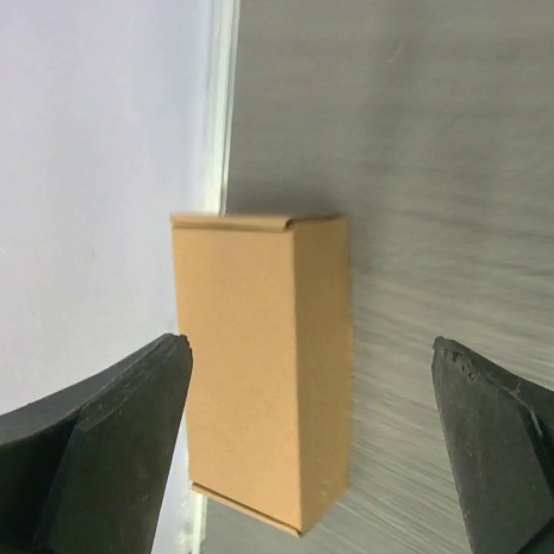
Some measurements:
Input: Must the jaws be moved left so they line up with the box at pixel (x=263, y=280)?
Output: Yes
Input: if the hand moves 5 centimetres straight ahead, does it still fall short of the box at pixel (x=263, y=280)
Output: Yes
